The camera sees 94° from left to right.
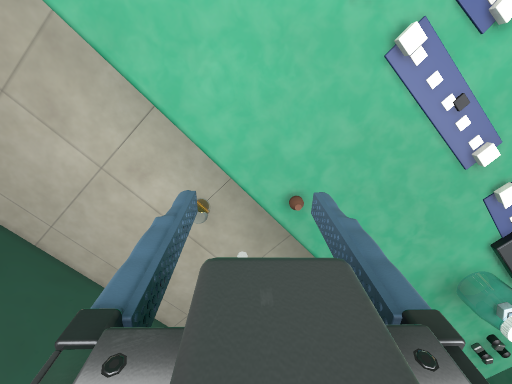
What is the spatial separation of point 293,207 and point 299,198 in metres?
0.02

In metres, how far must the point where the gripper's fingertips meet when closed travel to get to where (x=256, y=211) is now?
1.19

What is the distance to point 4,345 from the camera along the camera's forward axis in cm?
103.3

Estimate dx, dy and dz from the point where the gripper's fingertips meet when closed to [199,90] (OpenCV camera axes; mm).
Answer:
(-99, -187, 252)

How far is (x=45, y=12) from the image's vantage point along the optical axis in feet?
3.16

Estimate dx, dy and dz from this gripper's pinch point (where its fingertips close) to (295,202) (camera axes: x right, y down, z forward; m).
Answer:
(0.081, 0.014, 0.315)

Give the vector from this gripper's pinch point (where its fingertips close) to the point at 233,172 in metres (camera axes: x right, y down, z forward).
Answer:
(-0.045, -0.047, 0.314)

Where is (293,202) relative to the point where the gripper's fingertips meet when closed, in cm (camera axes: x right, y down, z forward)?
(7.7, 1.4, 31.8)

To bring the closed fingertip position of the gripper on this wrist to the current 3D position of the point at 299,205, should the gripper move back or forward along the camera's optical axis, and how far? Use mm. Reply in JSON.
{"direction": "forward", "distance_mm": 311}

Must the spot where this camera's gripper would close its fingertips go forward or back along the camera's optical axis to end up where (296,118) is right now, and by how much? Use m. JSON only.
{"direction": "forward", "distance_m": 0.277}

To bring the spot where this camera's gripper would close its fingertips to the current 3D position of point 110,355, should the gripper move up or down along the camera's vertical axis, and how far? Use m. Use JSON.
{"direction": "down", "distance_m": 0.028}

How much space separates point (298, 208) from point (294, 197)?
25mm

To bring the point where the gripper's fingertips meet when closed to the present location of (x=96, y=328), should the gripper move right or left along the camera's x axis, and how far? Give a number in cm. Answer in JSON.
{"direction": "left", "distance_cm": 4.3}

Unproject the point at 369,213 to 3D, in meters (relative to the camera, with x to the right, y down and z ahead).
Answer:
(0.254, 0.048, 0.532)

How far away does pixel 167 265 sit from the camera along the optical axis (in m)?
0.10

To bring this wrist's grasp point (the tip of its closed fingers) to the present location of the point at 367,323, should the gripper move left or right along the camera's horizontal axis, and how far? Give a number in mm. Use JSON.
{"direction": "right", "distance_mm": 17}

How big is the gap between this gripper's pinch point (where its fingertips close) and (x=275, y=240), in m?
1.30

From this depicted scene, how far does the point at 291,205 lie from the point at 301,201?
0.86 inches

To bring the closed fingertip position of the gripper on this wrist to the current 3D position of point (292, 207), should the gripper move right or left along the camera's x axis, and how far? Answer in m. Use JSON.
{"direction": "right", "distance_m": 0.076}

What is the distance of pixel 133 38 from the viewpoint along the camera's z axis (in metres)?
0.39
